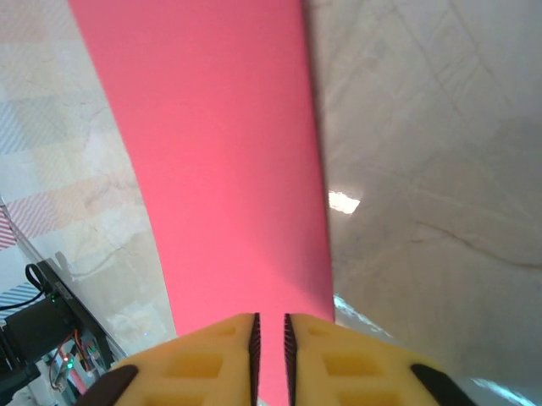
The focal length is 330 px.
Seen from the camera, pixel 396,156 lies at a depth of 6.7 cm.
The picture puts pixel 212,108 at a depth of 8.8 cm.
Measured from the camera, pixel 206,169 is 10.0 cm away.
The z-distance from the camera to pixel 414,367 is 6.1 cm.
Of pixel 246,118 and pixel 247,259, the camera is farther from pixel 247,259.
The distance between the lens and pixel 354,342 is 7.1 cm.
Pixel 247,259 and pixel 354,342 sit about 4.2 cm from each other.
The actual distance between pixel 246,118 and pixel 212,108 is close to 1.3 cm.
